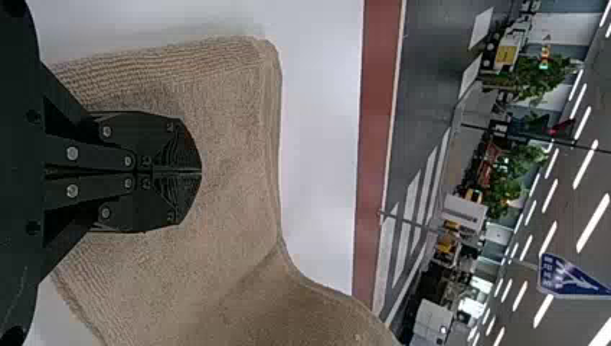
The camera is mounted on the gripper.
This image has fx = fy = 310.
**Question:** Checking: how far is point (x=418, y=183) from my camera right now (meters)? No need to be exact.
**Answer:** 5.1 m, roughly.

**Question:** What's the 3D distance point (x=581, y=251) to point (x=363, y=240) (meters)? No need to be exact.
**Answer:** Best guess: 5.0 m.

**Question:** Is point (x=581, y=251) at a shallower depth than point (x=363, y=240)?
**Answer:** no

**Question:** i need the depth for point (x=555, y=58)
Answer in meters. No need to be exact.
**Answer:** The camera is 7.6 m from point (x=555, y=58).

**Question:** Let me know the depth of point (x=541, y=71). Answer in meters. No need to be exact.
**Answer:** Roughly 7.3 m.

